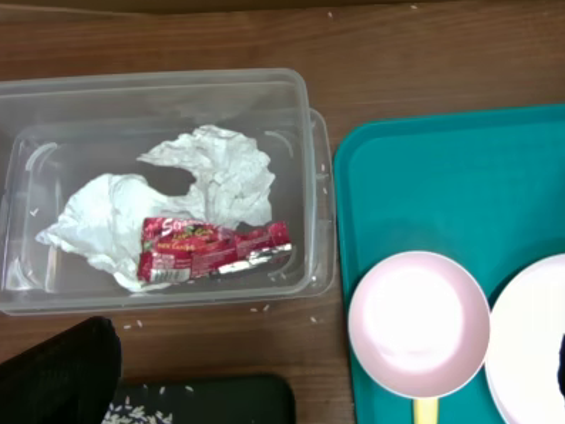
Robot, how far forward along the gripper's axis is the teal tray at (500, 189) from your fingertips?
Estimated 343 mm.
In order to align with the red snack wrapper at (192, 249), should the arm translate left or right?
Easy: left.
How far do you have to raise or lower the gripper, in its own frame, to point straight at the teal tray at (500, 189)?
Shift 143 mm down.
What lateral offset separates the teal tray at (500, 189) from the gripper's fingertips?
My estimate is 158 mm right.
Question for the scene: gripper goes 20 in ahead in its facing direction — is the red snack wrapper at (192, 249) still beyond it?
no
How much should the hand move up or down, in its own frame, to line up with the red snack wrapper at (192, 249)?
Move 172 mm down.
